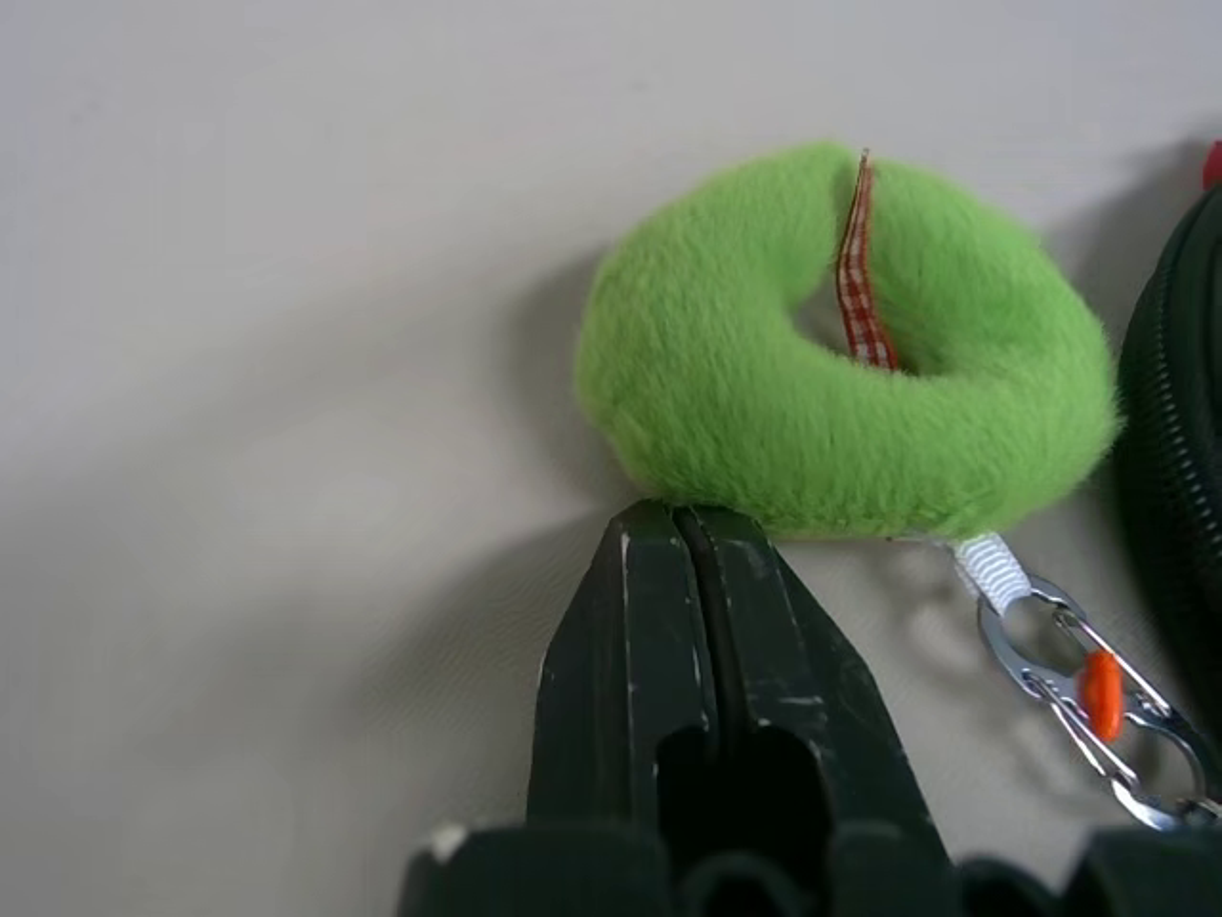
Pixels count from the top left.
- Grasp planning: width of the green plush charm near column 722, row 409?
- 66 millimetres.
- Depth reading at the green plush charm near column 722, row 409?
- 84 millimetres.
